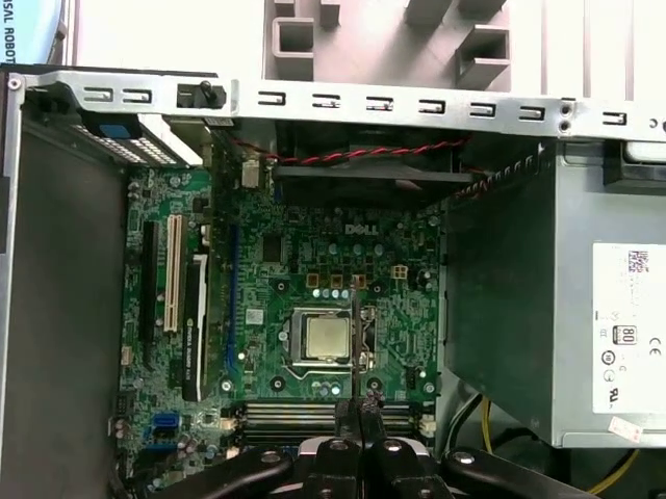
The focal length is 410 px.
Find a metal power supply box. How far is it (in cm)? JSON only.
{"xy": [556, 285], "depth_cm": 18.8}
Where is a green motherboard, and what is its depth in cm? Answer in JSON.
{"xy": [244, 281], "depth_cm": 31.9}
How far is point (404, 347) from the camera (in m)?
0.325
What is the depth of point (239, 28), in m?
0.336
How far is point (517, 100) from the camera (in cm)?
17.3
